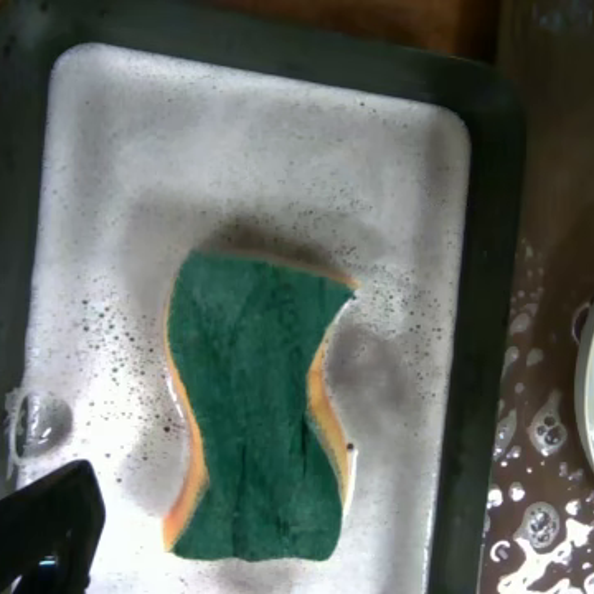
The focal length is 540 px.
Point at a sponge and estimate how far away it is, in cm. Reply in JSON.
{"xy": [253, 405], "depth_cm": 19.8}
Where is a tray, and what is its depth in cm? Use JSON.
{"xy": [5, 248], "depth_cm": 19.6}
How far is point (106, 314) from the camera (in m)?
0.21
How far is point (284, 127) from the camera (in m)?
0.23
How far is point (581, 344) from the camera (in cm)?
26.7
